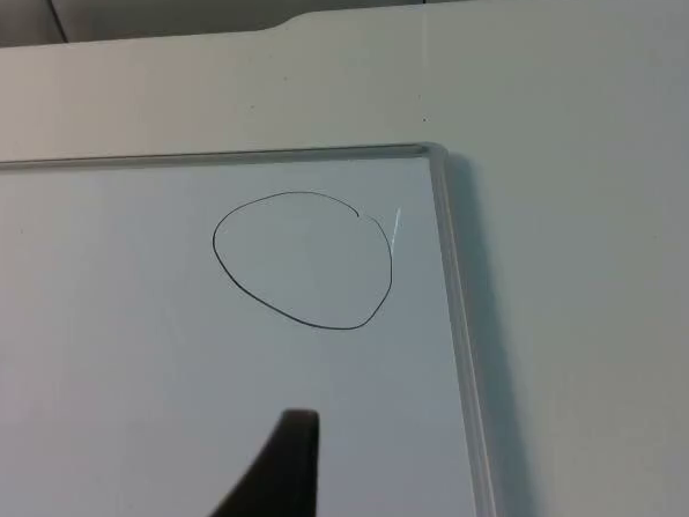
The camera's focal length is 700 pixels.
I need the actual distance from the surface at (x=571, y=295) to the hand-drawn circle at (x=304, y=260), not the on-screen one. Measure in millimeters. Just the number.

185

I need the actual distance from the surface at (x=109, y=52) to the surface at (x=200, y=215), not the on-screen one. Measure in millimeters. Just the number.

279

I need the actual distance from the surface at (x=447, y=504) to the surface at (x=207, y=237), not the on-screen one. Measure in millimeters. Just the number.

260

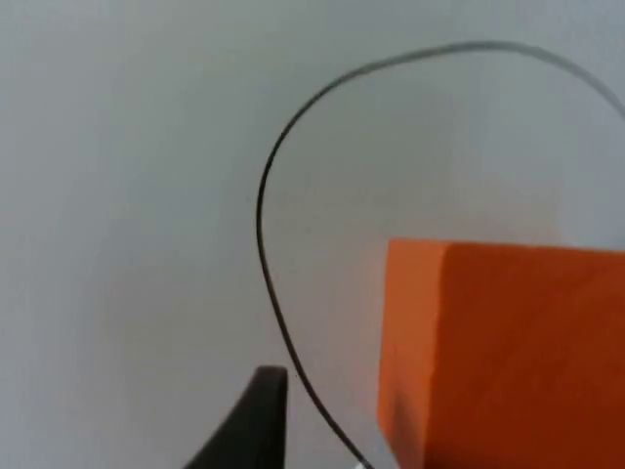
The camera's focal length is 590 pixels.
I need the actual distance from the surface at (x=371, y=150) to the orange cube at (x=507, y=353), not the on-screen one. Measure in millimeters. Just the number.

76

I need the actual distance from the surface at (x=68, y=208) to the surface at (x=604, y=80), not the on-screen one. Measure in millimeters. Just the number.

158

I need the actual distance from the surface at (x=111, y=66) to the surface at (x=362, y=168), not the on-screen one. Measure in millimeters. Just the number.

76

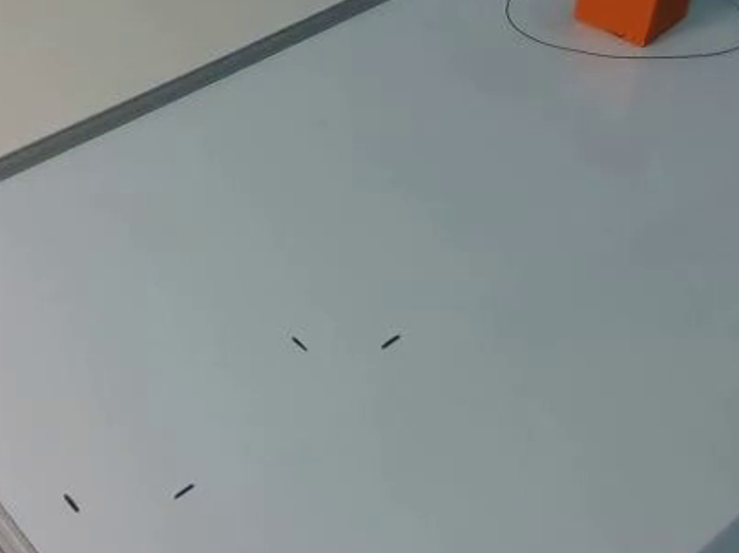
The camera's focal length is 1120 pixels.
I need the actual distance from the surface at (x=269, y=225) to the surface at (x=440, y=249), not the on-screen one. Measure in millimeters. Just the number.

87

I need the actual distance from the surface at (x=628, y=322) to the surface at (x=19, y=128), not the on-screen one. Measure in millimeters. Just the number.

344

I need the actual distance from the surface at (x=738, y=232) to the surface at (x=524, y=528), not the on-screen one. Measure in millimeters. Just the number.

213

